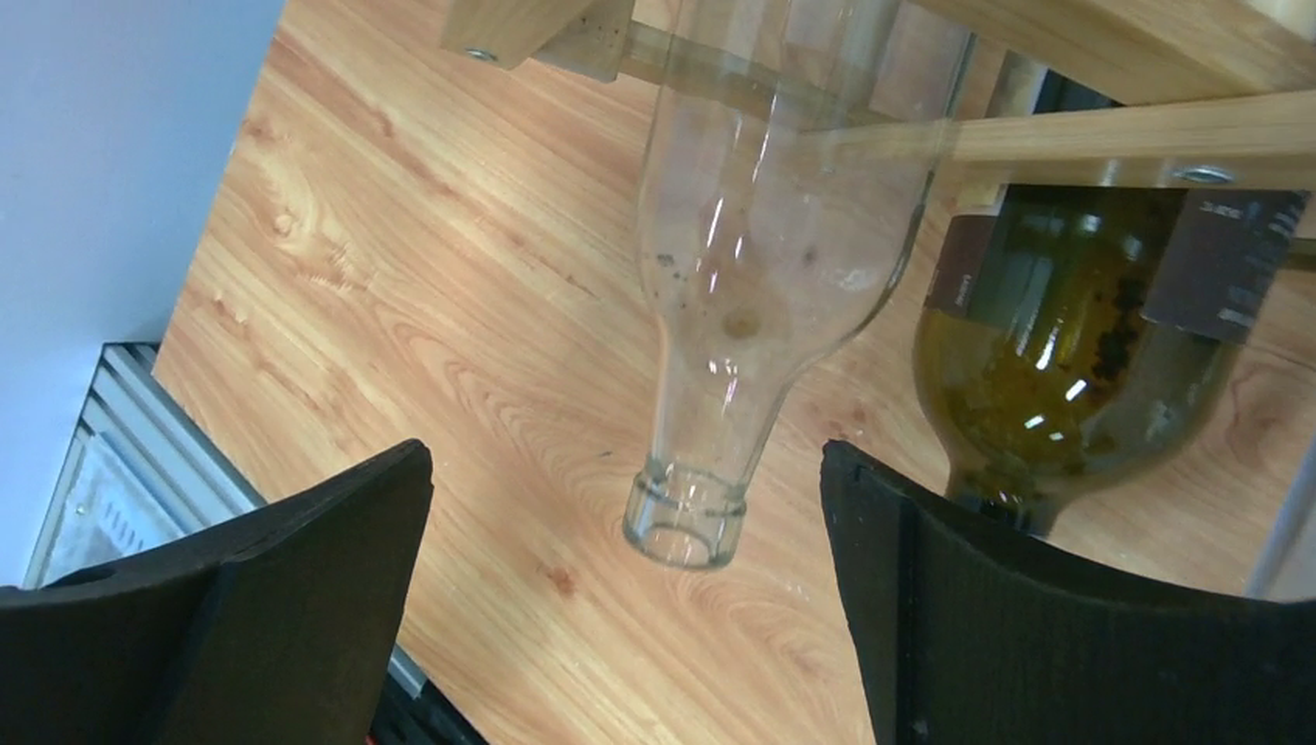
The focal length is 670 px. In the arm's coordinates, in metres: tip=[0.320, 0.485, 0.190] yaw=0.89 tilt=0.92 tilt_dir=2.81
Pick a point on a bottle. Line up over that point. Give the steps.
Bottle: at (1099, 287)
Going straight down, the gripper lands at: (656, 446)
Error right in the picture ≈ 0.098 m
Error up in the picture ≈ 0.038 m
Picture right, in the arm's axes = (cos(yaw), sin(yaw)) = (cos(0.89), sin(0.89)) = (0.629, 0.777)
Picture up, in the arm's axes = (-sin(yaw), cos(yaw)) = (-0.777, 0.629)
Move = error right × picture right + error up × picture up = 0.098 × (0.629, 0.777) + 0.038 × (-0.777, 0.629) = (0.032, 0.100) m
Target = tip + move = (0.320, 0.485) + (0.032, 0.100) = (0.352, 0.585) m
Length of the move = √(0.032² + 0.100²) = 0.105 m
Lined up to begin with (within 0.02 m)? 0.105 ≥ 0.02, so no
